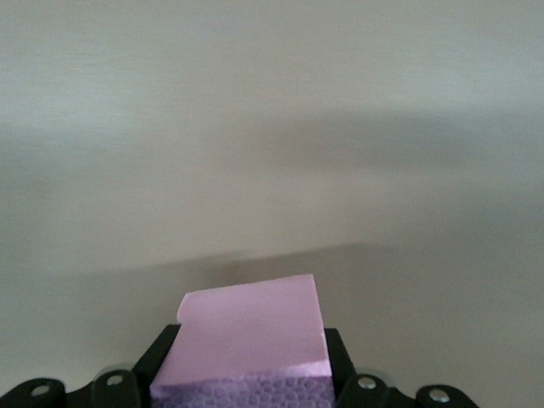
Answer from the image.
From the camera's point of view, which is nearer: pixel (88, 22) or the pink cube at (247, 339)?
the pink cube at (247, 339)

what is distance of pixel (92, 134) to the camera
20.7 centimeters

Is it pixel (298, 318) or pixel (522, 274) that's closer to the camera?
pixel (298, 318)

Pixel (184, 254) — depth?
22.4 centimeters

Where along the depth axis is pixel (31, 202), counting from the camera?
21.3 centimeters

Checking: how far is pixel (385, 20) from my camera right now?
20.3 centimeters

Work out how far pixel (92, 134) is from the pink cube at (247, 339).
14.6 centimeters

Judging from the image, how far is pixel (31, 202) from pixel (522, 274)?
29.9 centimeters

